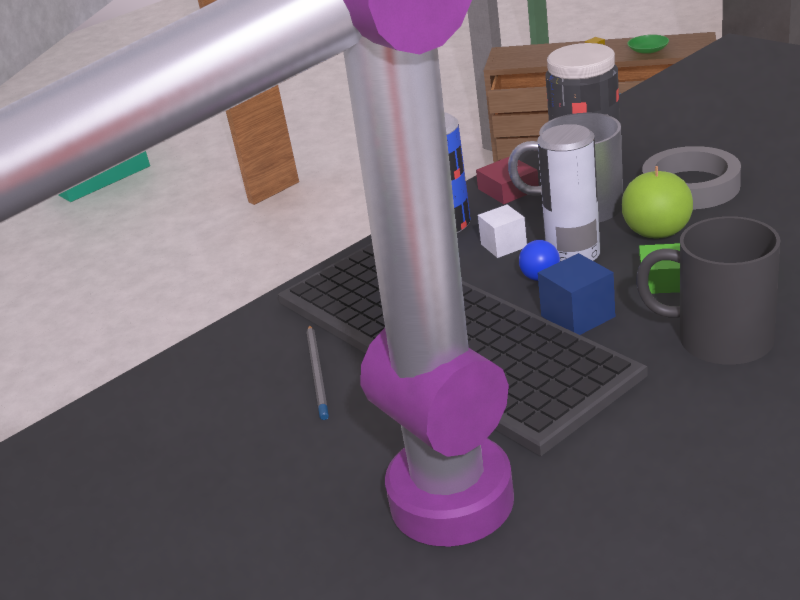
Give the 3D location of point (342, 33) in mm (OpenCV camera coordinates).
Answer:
(-31, -143, 560)

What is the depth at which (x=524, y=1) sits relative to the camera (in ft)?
15.459

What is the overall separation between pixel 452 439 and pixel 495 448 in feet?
0.289

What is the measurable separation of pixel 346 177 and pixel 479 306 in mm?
2511

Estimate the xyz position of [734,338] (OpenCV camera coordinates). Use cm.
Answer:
(27.5, 3.2, 85.7)

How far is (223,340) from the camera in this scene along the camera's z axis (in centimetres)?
101.5

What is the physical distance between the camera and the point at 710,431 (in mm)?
807

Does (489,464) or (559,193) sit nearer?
(489,464)

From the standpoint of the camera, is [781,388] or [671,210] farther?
[671,210]

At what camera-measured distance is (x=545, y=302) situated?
955mm

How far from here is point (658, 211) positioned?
3.337 feet

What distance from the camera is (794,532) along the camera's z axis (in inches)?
27.97

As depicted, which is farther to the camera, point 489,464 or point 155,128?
point 489,464

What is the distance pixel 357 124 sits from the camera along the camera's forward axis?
0.609 m

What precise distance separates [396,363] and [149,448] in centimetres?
30.2

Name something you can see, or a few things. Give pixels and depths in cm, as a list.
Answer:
- cube (577, 294): 91.4 cm
- block (502, 231): 105.8 cm

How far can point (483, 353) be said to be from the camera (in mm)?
906

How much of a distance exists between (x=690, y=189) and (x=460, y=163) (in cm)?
24.0
